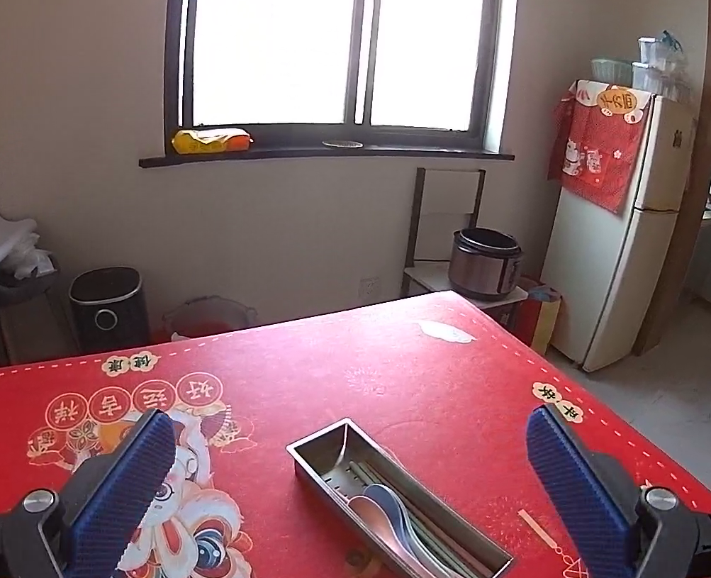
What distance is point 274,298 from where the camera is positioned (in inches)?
63.70

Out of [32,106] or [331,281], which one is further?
[331,281]

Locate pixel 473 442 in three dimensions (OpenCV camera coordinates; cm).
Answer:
(16.9, 21.7, 58.0)

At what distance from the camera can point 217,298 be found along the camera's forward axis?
1484 millimetres

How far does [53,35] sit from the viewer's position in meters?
0.885

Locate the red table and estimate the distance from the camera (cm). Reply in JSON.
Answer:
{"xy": [457, 372], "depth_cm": 72.4}

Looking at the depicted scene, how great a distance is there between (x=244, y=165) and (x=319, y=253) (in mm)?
447

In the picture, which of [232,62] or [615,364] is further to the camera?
[615,364]

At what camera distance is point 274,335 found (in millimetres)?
776

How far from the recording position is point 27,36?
839 mm

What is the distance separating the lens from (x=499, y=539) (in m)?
0.432

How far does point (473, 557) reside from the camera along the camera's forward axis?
40.6cm

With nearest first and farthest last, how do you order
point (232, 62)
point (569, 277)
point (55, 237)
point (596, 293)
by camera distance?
point (55, 237)
point (232, 62)
point (596, 293)
point (569, 277)

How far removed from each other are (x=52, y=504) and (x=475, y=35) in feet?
6.889

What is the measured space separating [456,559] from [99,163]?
132.7cm

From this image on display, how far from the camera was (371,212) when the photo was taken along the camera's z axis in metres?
1.659

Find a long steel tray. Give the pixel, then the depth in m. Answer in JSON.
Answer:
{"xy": [322, 446], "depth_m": 0.532}

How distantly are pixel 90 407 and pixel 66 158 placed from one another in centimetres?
90.2

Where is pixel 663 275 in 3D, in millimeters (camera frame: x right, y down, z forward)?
(1674, -68, 1944)
